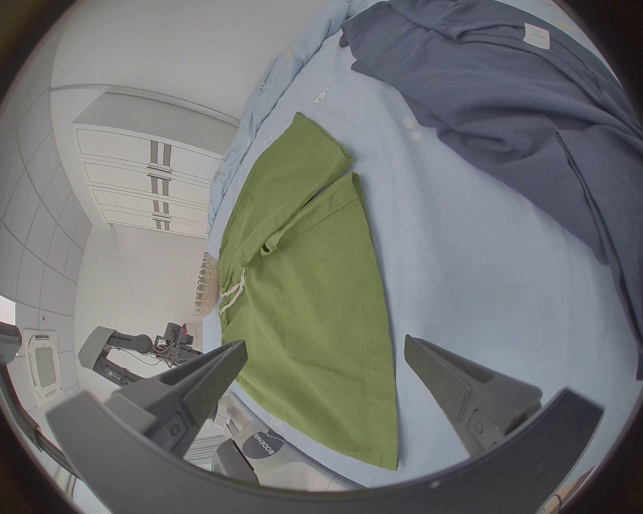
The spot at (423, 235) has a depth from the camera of 11.0 centimeters.
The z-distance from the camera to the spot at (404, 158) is 12.5 centimeters.
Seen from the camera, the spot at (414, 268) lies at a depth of 11.2 centimeters.
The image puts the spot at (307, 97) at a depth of 29.0 centimeters.
